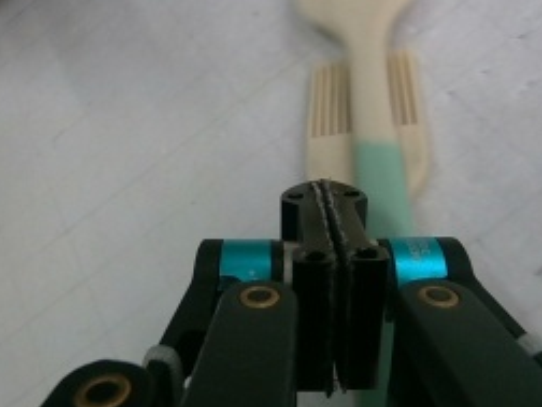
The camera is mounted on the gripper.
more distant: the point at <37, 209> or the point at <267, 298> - the point at <37, 209>
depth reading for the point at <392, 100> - 128 millimeters
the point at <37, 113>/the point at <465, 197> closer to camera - the point at <465, 197>
